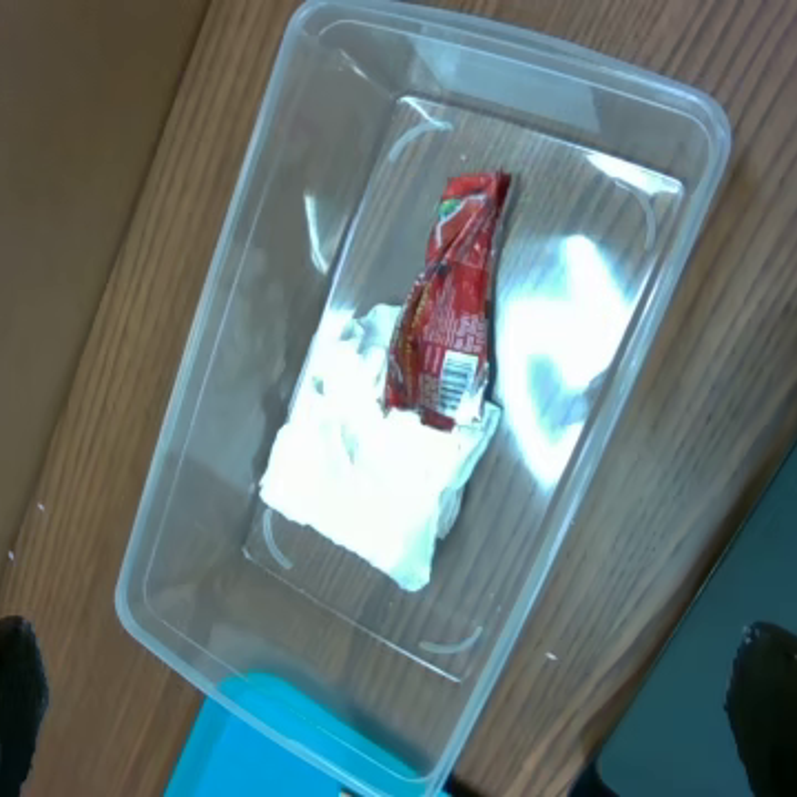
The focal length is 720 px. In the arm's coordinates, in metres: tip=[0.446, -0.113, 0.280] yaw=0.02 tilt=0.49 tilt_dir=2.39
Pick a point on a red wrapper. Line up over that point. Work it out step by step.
Red wrapper: pixel (437, 379)
Going straight down, the gripper lands at: (594, 416)
Offset right in the picture ≈ -0.073 m
Offset up in the picture ≈ 0.018 m
Picture right, in the arm's axes = (cos(yaw), sin(yaw)) = (cos(0.02), sin(0.02)) = (1.000, 0.020)
Picture up, in the arm's axes = (-sin(yaw), cos(yaw)) = (-0.020, 1.000)
Move = offset right × picture right + offset up × picture up = -0.073 × (1.000, 0.020) + 0.018 × (-0.020, 1.000) = (-0.073, 0.017) m
Target = tip + move = (0.446, -0.113) + (-0.073, 0.017) = (0.373, -0.096) m
Length of the move = √((-0.073)² + 0.017²) = 0.075 m
Lined up already (within 0.02 m)? 0.075 ≥ 0.02, so no
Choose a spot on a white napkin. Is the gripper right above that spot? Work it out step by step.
White napkin: pixel (368, 472)
Going straight down, the gripper lands at: (594, 416)
Offset right in the picture ≈ -0.115 m
Offset up in the picture ≈ -0.034 m
Picture right, in the arm's axes = (cos(yaw), sin(yaw)) = (cos(0.02), sin(0.02)) = (1.000, 0.020)
Picture up, in the arm's axes = (-sin(yaw), cos(yaw)) = (-0.020, 1.000)
Move = offset right × picture right + offset up × picture up = -0.115 × (1.000, 0.020) + (-0.034) × (-0.020, 1.000) = (-0.114, -0.036) m
Target = tip + move = (0.446, -0.113) + (-0.114, -0.036) = (0.332, -0.149) m
Length of the move = √((-0.114)² + (-0.036)²) = 0.120 m
Lined up (within 0.02 m)? 0.120 ≥ 0.02, so no
